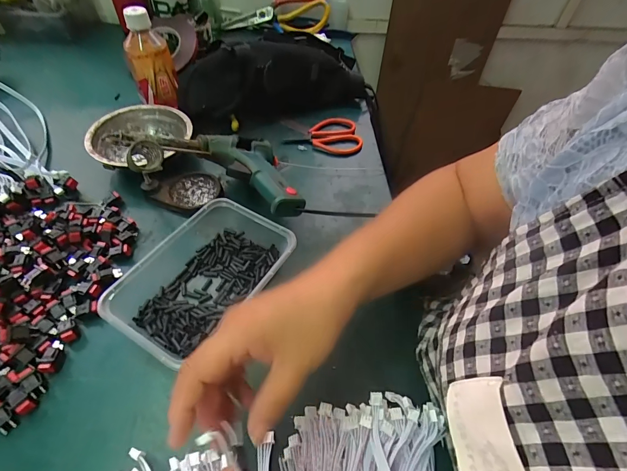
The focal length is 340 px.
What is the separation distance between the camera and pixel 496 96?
78.0 cm

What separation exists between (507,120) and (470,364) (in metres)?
0.822

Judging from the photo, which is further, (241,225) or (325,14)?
(325,14)

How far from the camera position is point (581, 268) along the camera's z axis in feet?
0.570

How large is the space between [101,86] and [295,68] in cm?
43.5

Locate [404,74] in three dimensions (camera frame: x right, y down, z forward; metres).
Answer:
(0.194, -0.342, 0.725)

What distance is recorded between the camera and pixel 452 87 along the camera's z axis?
29.77 inches

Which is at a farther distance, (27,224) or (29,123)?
(29,123)

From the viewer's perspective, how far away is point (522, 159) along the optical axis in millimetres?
244

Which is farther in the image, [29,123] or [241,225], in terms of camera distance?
[29,123]

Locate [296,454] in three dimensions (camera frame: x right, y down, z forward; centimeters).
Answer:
(-1.3, 16.4, 25.6)

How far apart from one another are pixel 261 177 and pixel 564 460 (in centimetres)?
33.7

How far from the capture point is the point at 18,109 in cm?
48.9

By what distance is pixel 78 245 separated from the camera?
0.361m

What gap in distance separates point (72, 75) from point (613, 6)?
3.435ft

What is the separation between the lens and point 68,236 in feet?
1.163

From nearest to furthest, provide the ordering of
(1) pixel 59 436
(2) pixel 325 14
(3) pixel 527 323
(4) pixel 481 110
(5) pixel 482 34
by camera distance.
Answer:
(3) pixel 527 323
(1) pixel 59 436
(2) pixel 325 14
(5) pixel 482 34
(4) pixel 481 110

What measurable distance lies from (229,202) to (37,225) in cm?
20.7

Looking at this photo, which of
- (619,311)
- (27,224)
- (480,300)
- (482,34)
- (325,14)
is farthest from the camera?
(482,34)

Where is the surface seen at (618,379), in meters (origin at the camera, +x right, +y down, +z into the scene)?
(0.129, 0.061, 0.145)

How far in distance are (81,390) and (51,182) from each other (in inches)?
10.35

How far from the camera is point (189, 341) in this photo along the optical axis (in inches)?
11.87

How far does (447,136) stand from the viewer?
86.0 cm
